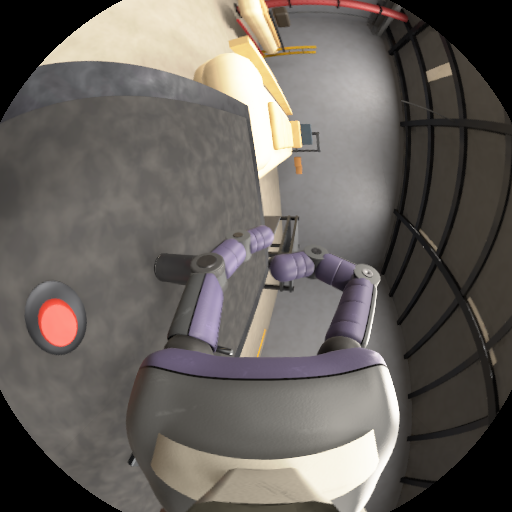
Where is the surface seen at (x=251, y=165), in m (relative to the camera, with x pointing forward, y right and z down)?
(0.716, -0.020, -0.410)

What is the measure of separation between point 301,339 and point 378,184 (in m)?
6.298

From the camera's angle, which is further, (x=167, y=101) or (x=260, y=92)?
(x=260, y=92)

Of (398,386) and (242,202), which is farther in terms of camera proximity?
(398,386)

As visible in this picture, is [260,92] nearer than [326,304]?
Yes

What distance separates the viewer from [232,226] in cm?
57.5

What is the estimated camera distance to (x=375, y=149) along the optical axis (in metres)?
4.377

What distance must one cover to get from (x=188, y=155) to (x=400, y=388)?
21.388 feet

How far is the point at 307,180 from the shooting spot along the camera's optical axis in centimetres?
593.1

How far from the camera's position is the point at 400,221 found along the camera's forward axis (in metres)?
5.050

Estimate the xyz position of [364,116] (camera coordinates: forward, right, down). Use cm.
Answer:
(379.5, 375.0, -482.1)

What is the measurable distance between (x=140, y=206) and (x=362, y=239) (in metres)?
8.039

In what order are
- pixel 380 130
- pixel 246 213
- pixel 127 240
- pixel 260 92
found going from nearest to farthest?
pixel 127 240 < pixel 246 213 < pixel 260 92 < pixel 380 130

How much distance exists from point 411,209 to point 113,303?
23.332ft

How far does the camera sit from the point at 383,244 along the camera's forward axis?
20.970ft

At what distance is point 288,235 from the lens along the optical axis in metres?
2.095

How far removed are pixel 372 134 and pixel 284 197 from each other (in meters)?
4.347

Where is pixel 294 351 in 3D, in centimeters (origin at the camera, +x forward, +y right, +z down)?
(478.8, 120.2, 298.1)

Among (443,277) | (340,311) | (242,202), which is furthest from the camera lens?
(443,277)

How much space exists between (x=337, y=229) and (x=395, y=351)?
529.0 centimetres

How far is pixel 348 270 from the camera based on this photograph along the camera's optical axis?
0.287ft

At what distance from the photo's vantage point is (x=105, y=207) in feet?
0.550

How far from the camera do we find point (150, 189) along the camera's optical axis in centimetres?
24.3
